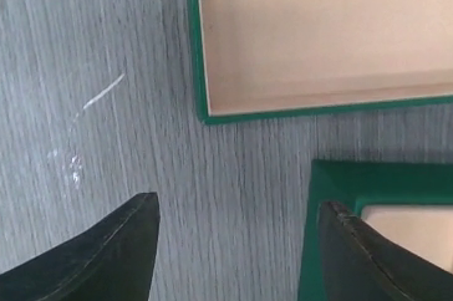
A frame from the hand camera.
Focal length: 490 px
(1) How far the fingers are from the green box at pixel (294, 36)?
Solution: 4 inches.
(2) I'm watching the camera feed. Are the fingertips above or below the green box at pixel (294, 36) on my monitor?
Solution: Below.
